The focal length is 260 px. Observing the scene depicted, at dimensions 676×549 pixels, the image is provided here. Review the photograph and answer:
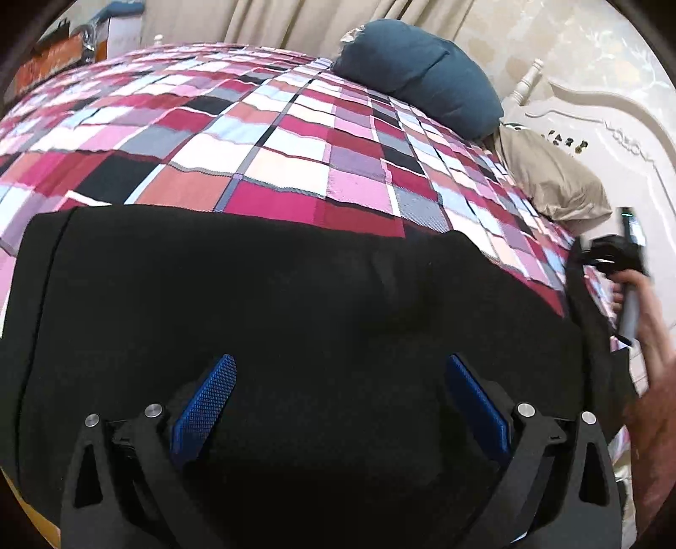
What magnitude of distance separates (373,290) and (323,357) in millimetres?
46

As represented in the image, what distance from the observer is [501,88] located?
0.920 meters

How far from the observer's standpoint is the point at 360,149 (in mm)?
287

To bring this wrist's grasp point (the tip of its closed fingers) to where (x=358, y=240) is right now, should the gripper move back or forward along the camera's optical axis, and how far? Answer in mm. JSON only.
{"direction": "forward", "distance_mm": 25}

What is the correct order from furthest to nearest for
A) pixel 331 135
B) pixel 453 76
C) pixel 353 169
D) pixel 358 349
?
pixel 453 76 > pixel 331 135 > pixel 353 169 > pixel 358 349

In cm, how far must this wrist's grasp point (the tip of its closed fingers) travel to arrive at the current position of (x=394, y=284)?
4.8

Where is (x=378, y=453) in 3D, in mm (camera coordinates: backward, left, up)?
(-88, -16, -70)

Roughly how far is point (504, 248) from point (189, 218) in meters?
0.335

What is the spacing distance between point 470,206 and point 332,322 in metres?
0.295

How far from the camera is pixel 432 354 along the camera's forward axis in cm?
12.8

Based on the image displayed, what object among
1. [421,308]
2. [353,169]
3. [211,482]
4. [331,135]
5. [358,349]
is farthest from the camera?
[331,135]

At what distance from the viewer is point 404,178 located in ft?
0.916

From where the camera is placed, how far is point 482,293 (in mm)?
166

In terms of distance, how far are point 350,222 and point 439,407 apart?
14.1 centimetres

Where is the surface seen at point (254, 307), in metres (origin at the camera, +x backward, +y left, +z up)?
(-0.116, 0.040, -0.012)

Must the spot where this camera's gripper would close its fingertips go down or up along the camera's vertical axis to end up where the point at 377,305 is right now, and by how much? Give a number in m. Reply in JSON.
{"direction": "up", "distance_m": 0.023}

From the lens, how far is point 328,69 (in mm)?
629

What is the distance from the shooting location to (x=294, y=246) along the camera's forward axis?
139 mm

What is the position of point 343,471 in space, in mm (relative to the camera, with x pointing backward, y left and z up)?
(-80, -2, -73)

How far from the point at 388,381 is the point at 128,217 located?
0.561 feet

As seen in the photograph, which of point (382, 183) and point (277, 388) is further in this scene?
point (382, 183)

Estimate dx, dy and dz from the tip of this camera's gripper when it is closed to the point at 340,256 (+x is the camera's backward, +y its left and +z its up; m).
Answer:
(-0.013, -0.001, 0.049)

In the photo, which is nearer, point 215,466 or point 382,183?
point 215,466

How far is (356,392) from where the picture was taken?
0.106 m

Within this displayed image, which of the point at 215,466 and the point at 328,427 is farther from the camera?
the point at 328,427

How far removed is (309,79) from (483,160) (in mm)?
484

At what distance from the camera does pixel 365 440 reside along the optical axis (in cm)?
9.1
